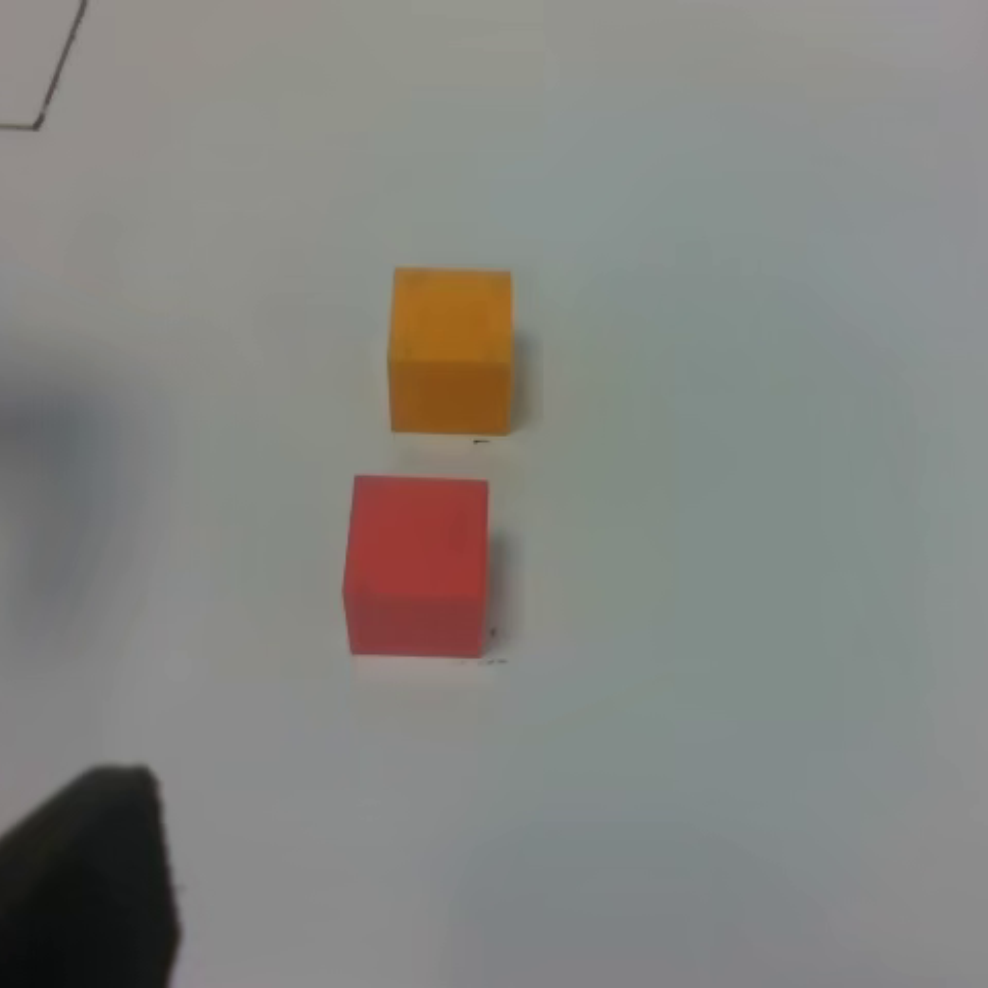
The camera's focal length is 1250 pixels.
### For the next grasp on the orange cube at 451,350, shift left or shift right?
left

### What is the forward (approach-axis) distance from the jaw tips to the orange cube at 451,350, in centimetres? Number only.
29.9

